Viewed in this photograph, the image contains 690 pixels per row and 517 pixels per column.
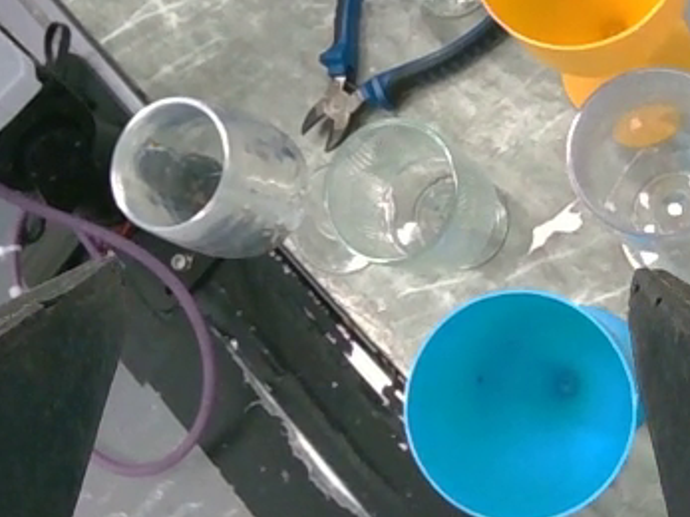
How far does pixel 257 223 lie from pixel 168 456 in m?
0.22

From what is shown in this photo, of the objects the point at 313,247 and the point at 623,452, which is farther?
the point at 313,247

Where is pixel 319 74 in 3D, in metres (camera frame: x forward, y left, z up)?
(0.545, 0.016, 0.118)

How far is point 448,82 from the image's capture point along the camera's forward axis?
509 millimetres

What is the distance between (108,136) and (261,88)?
0.10 m

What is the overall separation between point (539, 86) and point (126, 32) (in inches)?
11.90

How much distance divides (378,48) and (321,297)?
157 mm

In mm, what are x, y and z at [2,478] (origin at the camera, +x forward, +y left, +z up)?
(112, 42, -27)

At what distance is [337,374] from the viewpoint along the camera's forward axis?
52.3 centimetres

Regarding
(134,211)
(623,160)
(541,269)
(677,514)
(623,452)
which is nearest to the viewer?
(677,514)

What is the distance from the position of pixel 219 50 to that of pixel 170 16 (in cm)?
5.2

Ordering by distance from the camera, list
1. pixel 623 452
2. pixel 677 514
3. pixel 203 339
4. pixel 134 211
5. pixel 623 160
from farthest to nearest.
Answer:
1. pixel 203 339
2. pixel 134 211
3. pixel 623 452
4. pixel 623 160
5. pixel 677 514

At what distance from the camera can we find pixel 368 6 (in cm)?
53.3

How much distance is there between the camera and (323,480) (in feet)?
1.70

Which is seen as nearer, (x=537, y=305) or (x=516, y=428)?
(x=537, y=305)

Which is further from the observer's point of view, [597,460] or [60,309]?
[597,460]

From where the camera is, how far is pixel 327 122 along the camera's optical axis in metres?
0.54

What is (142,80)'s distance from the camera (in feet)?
1.98

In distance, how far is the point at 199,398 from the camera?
1.816 ft

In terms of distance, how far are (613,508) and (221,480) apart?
0.23 meters

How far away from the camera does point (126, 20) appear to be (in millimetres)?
613

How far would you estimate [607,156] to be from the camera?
27.4 cm

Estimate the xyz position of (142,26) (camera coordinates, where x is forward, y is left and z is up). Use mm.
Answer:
(607, 143, 164)
